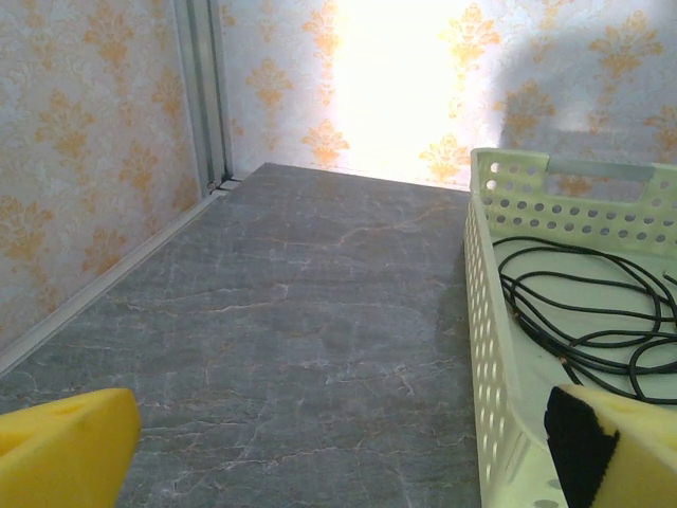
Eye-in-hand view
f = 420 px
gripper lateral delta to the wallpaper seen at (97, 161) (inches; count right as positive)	-8.7
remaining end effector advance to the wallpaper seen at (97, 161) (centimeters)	30.4
